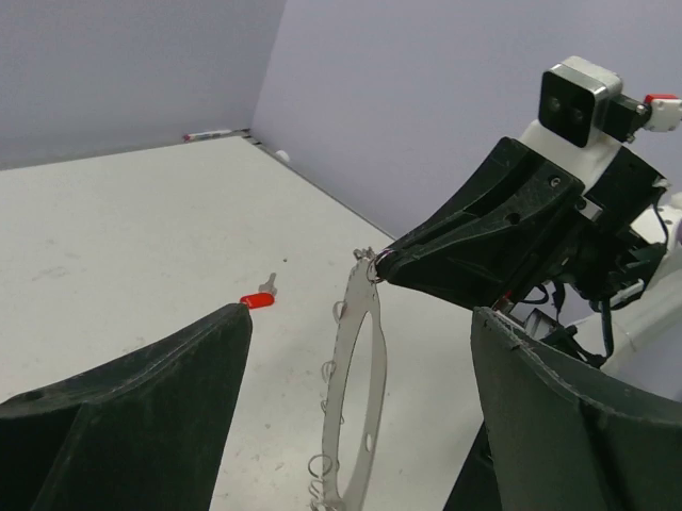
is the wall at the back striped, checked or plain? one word Plain
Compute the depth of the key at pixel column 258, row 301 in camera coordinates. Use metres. 0.623 m
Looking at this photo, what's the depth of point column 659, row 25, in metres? 0.634 m
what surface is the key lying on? It's on a white tabletop.
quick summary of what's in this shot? A black robot gripper is holding up one end of a greyish strip with metal rings along it, with a red-tagged key lying nearby.
